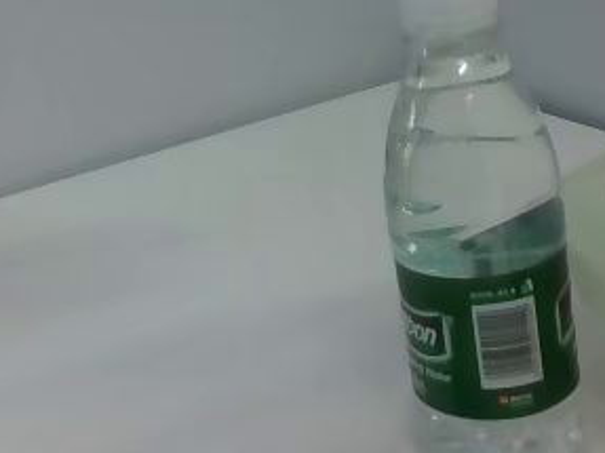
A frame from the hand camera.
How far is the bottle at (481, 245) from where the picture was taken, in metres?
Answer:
0.429
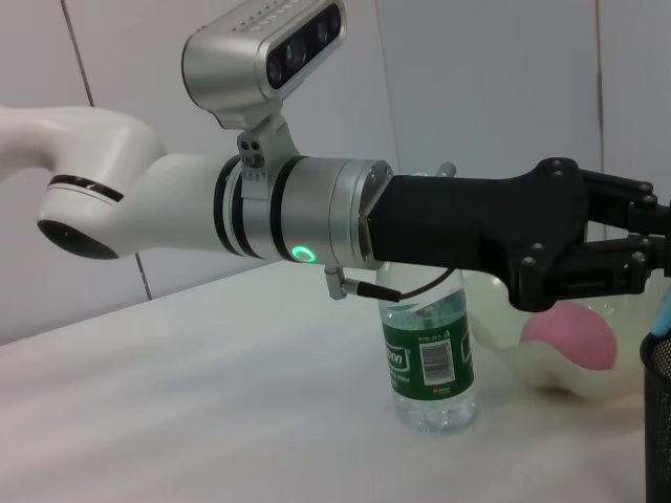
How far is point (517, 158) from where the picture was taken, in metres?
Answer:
0.697
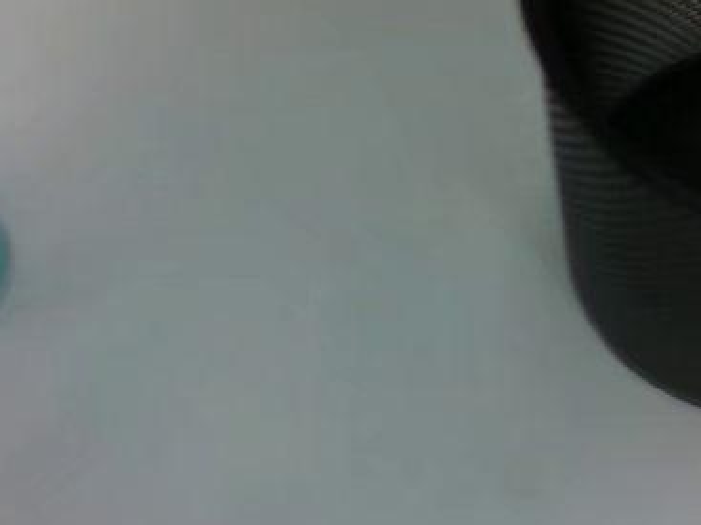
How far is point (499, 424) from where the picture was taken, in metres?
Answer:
0.234
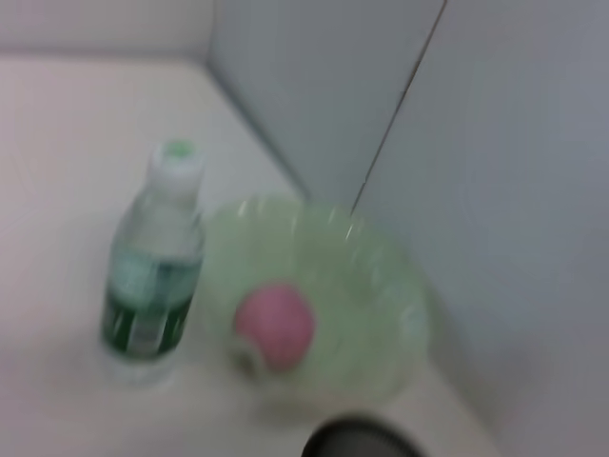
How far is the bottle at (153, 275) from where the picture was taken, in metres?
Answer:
0.374
